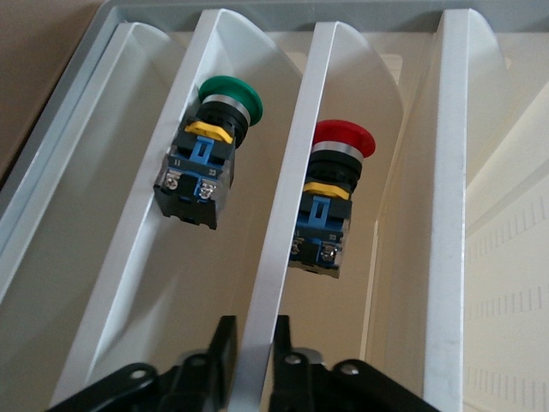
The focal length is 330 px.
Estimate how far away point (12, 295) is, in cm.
16.2
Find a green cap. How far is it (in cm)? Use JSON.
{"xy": [229, 86], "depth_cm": 18.1}
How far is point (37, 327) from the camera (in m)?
0.169
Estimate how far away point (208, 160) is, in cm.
16.2
